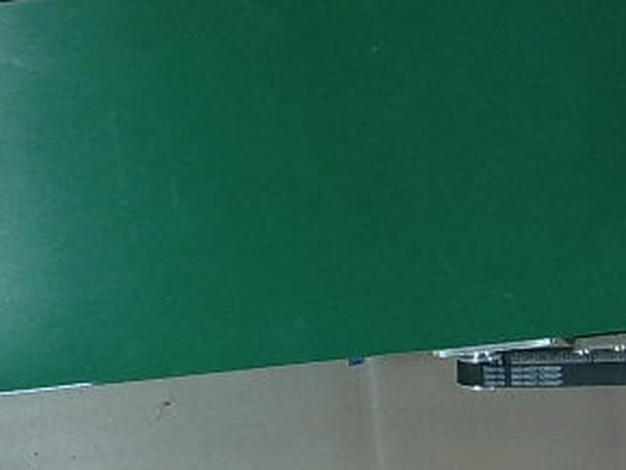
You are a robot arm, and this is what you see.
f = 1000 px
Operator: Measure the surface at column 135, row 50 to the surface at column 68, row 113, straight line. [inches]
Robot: 1.4 inches
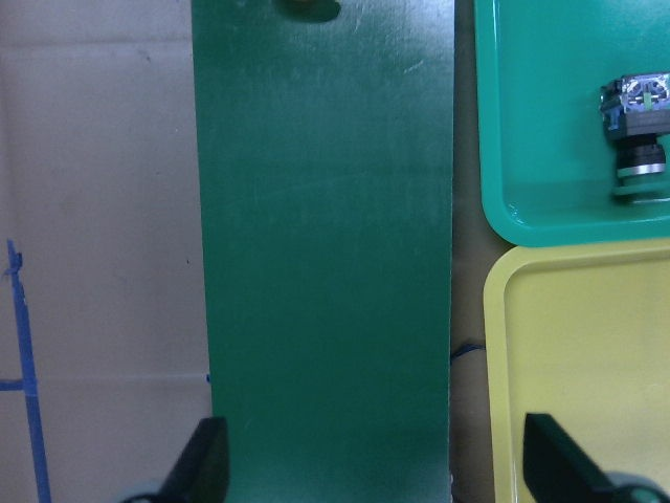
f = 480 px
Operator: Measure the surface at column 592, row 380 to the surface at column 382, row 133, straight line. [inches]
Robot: 10.1 inches
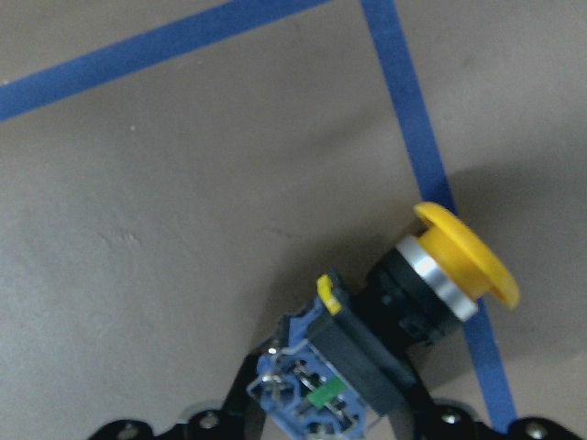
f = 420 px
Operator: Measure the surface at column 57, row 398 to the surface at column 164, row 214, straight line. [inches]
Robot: 3.0 inches
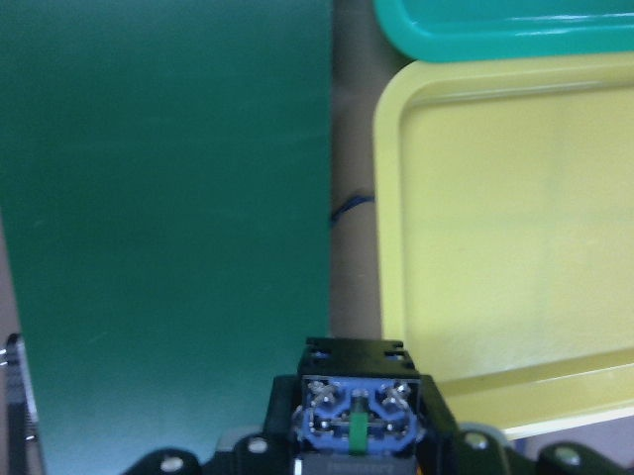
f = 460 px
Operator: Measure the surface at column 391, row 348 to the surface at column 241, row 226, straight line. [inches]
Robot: 3.9 inches
